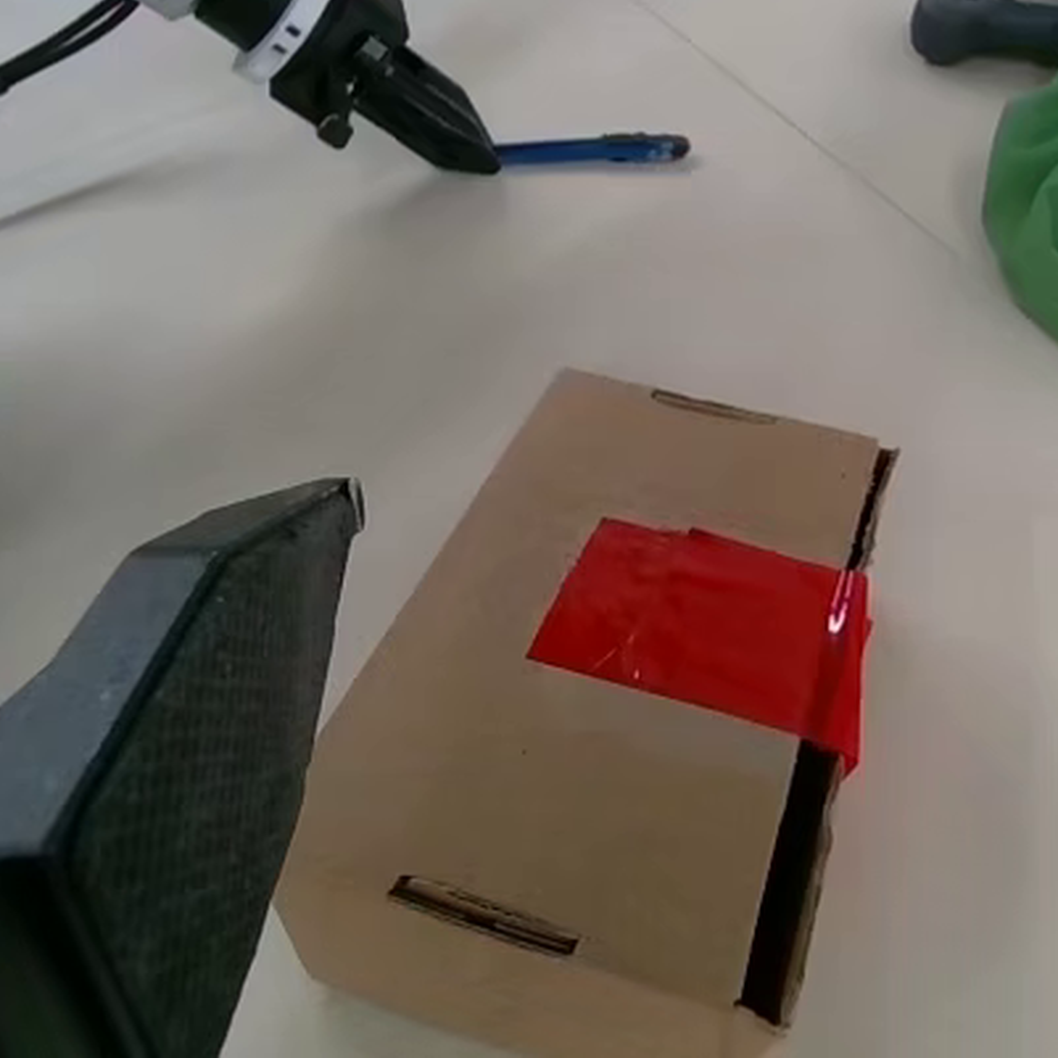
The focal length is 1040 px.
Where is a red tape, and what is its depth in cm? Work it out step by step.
Location: (708, 613)
Edge pixels: (574, 570), (864, 675)
Apparent size = √((864 − 574)² + (675 − 570)²) = 308 px
True size ≈ 6.8 cm
Distance = focal length × true size ÷ apparent size = 1040 × 6.8 ÷ 308 = 23.0 cm
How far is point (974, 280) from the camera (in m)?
0.445
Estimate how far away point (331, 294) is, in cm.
41.0
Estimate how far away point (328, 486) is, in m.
0.091
